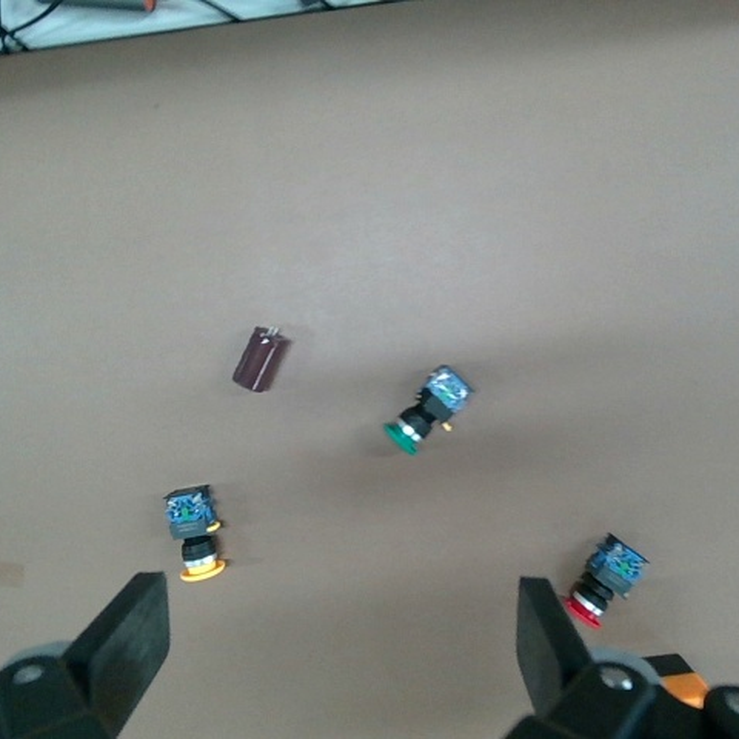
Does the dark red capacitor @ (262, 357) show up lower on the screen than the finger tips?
Nope
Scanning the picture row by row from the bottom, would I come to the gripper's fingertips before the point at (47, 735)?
Nope
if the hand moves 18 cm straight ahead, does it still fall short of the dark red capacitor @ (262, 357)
Yep
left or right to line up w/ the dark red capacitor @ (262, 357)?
left
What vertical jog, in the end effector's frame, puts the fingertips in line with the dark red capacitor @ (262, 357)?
Up: 3.2 cm
